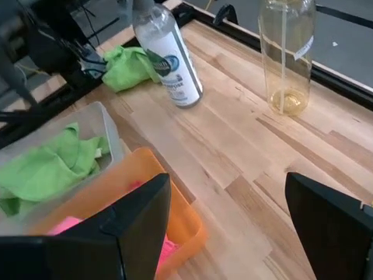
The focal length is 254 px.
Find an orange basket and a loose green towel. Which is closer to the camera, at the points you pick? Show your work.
Orange basket: pixel (183, 221), depth ≈ 41.0 cm
Loose green towel: pixel (129, 66), depth ≈ 60.9 cm
Compare the depths: 41.0 < 60.9
Answer: orange basket
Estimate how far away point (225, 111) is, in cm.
51.9
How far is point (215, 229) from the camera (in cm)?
39.3
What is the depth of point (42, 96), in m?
0.73
